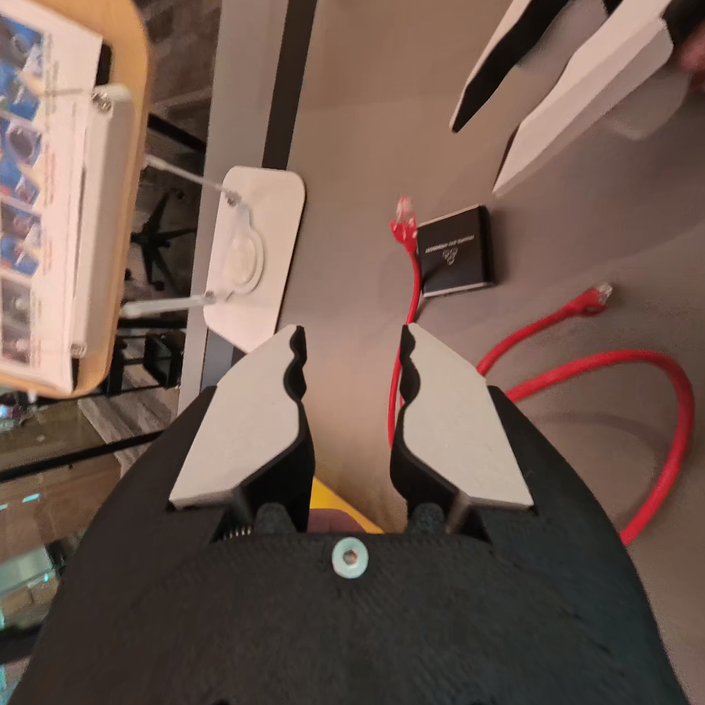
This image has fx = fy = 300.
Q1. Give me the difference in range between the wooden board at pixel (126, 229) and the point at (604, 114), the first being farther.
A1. 126 millimeters

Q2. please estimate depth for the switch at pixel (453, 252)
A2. 223 millimeters

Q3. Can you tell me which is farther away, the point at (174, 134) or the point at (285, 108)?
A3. the point at (174, 134)

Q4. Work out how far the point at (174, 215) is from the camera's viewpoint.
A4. 1923 millimeters

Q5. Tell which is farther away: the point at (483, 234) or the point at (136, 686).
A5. the point at (483, 234)

